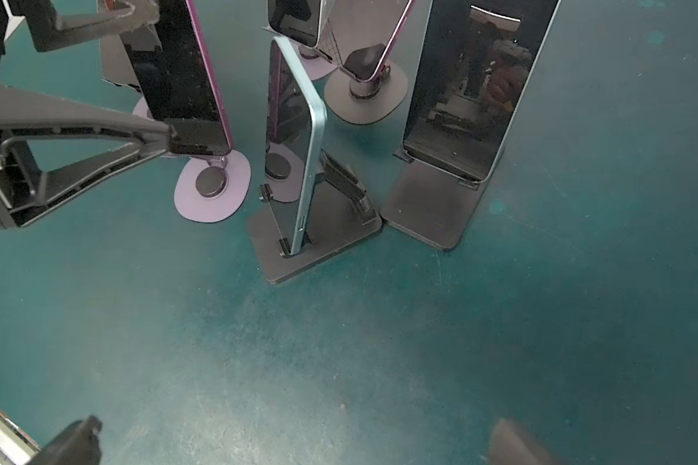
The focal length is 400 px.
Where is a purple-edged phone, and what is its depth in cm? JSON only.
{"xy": [164, 46], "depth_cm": 30.2}
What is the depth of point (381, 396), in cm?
30.2
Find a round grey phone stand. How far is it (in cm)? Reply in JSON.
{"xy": [363, 103], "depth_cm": 41.7}
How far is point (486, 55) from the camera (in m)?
0.252
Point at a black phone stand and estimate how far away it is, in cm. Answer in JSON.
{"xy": [431, 202], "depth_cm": 34.8}
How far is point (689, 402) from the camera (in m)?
0.258
